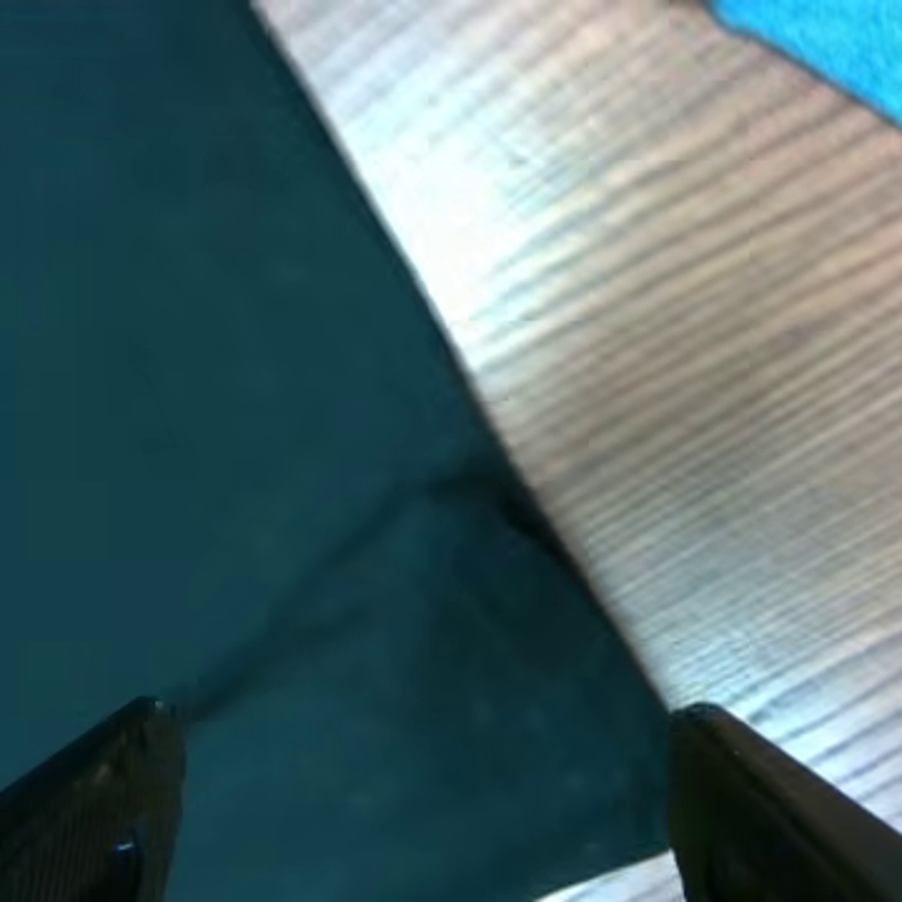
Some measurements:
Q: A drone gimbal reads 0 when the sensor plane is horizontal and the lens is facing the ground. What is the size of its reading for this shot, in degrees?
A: about 11 degrees
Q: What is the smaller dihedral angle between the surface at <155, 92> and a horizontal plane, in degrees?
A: about 0 degrees
